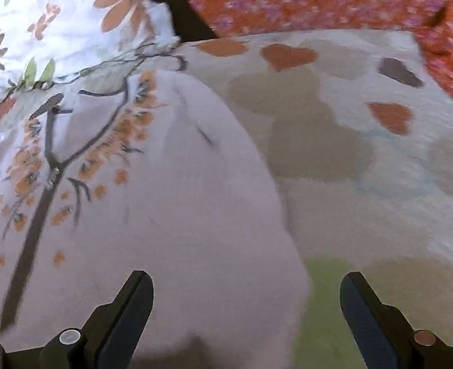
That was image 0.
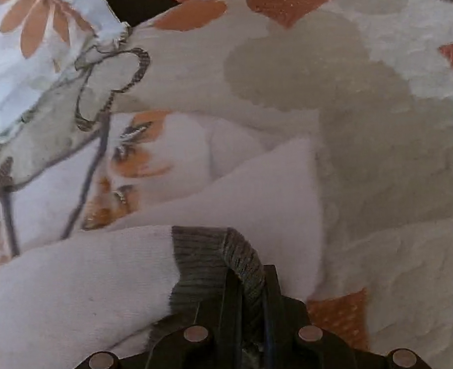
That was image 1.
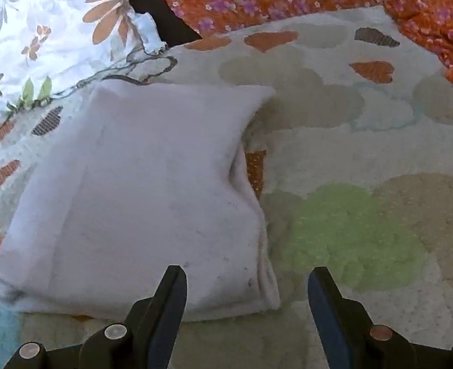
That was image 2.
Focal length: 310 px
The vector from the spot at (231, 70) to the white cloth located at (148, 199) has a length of 26.7 cm.
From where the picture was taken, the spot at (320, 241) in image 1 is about 14.8 cm away.
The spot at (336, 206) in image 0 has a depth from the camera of 24.7 cm.
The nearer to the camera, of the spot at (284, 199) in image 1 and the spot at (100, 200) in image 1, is the spot at (284, 199) in image 1.
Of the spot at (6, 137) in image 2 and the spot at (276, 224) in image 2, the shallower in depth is the spot at (276, 224) in image 2.
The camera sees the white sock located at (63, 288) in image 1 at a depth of 17.0 cm.
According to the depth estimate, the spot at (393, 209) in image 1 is 14.9 cm from the camera.
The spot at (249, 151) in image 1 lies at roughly 19.0 cm from the camera.
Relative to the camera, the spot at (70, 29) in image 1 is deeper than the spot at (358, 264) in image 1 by 17.3 cm.
